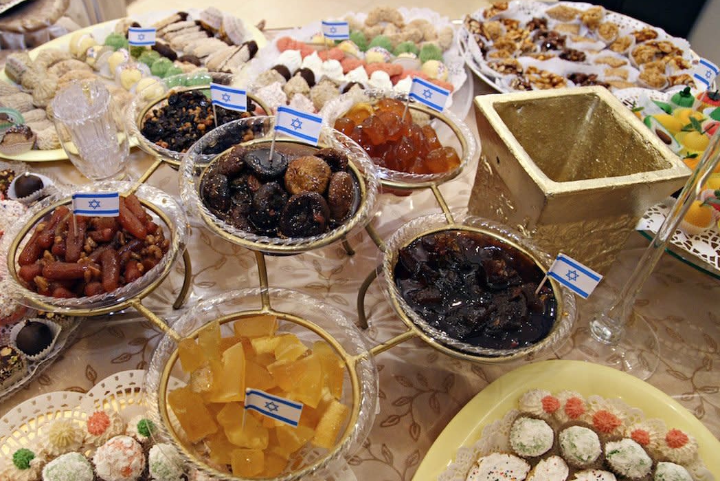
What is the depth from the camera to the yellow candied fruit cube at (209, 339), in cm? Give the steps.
Edges: (209, 323), (209, 360)
Real size across the line of sight ≈ 2.5 cm
Size in the image = 360 - 323 = 37 px
Focal length ≈ 660 px
Depth = focal length * real size / size in the image = 660 * 2.5 / 37 = 44.6 cm
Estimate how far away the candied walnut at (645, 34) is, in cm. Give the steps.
Edges: (634, 38), (657, 32)
Real size across the line of sight ≈ 3.3 cm
Size in the image = sqrt((657 - 634)^2 + (38 - 32)^2) = 24 px
Depth = focal length * real size / size in the image = 660 * 3.3 / 24 = 90.8 cm
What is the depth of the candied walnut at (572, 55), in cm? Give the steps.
Edges: (559, 54), (585, 58)
Real size across the line of sight ≈ 3.7 cm
Size in the image = sqrt((585 - 559)^2 + (58 - 54)^2) = 26 px
Depth = focal length * real size / size in the image = 660 * 3.7 / 26 = 93.9 cm
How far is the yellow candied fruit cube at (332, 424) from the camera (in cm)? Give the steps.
Edges: (341, 402), (319, 447)
Real size across the line of sight ≈ 3.3 cm
Size in the image = sqrt((341 - 319)^2 + (447 - 402)^2) = 50 px
Depth = focal length * real size / size in the image = 660 * 3.3 / 50 = 43.6 cm
